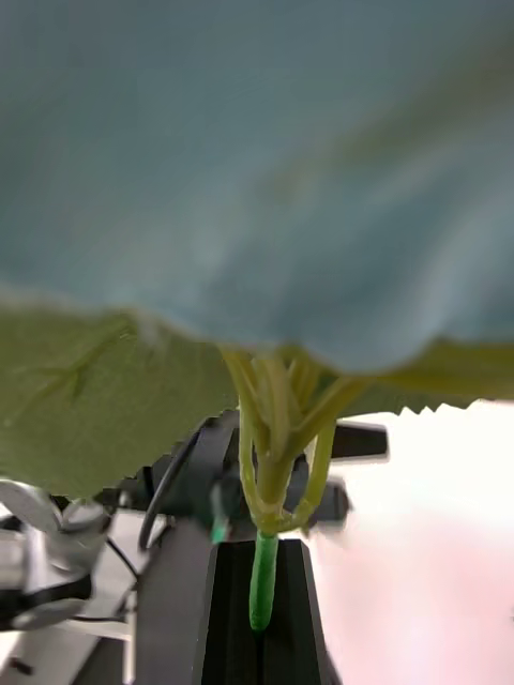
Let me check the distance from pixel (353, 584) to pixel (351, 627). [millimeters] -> About 46 millimeters.
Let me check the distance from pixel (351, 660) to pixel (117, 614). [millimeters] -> About 3235 millimeters.
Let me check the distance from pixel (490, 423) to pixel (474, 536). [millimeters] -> About 123 millimeters.
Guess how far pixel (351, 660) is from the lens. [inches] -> Estimated at 18.9 inches.
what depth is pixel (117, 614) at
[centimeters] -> I'd say 305.3 centimeters.
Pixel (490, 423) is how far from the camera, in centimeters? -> Maybe 46.7 centimeters.
